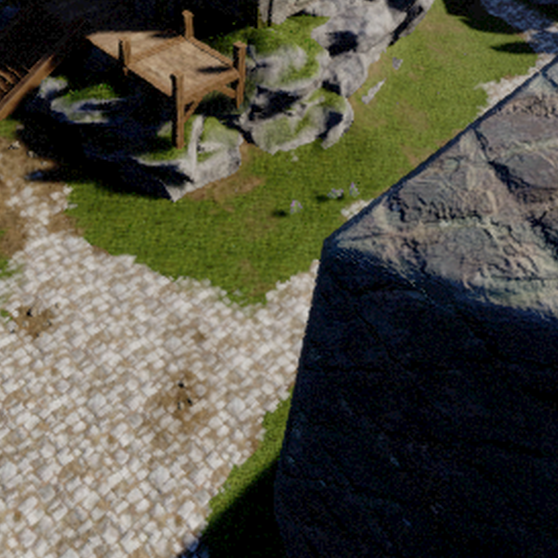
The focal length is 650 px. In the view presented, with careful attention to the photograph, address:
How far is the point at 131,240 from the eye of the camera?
23.1 metres

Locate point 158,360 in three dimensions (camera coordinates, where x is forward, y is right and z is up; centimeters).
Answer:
(2026, -362, -230)

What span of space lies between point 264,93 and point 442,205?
80.6 ft

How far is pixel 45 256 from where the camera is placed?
73.1ft

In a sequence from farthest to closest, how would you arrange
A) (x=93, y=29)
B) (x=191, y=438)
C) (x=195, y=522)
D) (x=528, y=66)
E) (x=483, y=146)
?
(x=528, y=66) → (x=93, y=29) → (x=191, y=438) → (x=195, y=522) → (x=483, y=146)

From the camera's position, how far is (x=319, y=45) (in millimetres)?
25433

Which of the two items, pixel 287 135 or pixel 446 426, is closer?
pixel 446 426

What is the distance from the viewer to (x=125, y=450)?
731 inches

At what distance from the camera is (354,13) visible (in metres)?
26.9

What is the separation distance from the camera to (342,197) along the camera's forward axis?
25.4 metres

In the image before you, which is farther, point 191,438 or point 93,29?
point 93,29

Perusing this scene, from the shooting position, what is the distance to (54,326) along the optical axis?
2066cm

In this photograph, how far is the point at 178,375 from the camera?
65.8ft

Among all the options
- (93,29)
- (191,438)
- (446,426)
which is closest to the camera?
(446,426)

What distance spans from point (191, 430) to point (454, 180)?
60.5 ft

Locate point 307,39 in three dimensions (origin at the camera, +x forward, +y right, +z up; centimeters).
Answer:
(2536, 119, 972)

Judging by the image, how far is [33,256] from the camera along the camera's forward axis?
22.2 metres

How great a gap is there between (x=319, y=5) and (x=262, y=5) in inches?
129

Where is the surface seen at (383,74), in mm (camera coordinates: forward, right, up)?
(28775, 4766, 9307)

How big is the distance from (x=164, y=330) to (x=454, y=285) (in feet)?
66.5

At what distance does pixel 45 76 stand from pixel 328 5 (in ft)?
40.2

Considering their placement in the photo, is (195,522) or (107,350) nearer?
(195,522)

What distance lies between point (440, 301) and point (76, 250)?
893 inches
